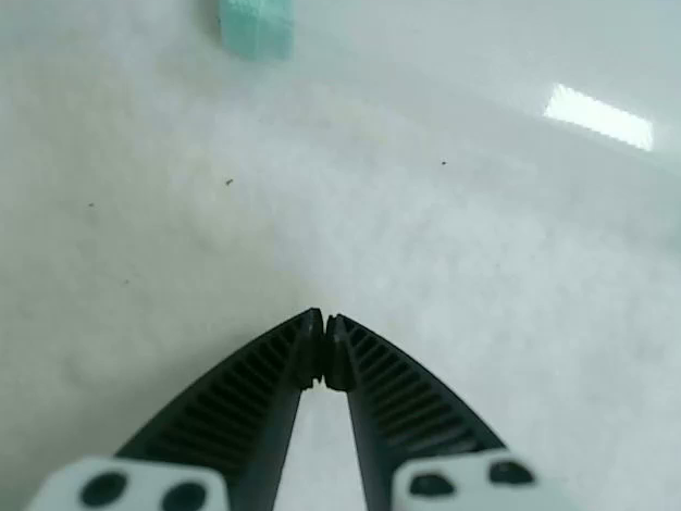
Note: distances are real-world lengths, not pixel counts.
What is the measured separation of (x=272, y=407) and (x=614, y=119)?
165 millimetres

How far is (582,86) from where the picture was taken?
0.18 m

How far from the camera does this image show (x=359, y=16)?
0.549 feet

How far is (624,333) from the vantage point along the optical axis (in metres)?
0.18

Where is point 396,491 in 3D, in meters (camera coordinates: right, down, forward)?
(0.008, 0.036, 0.074)

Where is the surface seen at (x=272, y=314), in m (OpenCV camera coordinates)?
(-0.022, 0.019, 0.158)

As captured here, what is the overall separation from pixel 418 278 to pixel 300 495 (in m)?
0.08

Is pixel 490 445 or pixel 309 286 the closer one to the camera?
pixel 490 445

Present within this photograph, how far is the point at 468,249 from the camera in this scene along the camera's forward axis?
0.558 feet

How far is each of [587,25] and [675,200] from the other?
2.92 inches

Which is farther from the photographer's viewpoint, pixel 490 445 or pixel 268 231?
pixel 268 231

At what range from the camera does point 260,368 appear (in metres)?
0.11

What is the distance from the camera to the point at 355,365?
0.11 m

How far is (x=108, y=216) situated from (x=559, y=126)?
157mm

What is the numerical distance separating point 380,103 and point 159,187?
7.7cm

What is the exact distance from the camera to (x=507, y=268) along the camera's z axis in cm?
17.2

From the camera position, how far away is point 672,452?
0.592 feet

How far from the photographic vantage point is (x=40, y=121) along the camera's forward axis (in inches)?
5.84

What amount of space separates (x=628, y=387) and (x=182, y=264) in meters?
0.16

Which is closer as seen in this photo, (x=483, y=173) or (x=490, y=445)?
(x=490, y=445)

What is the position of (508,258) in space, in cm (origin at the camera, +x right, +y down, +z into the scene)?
(6.0, 0.1, 17.3)
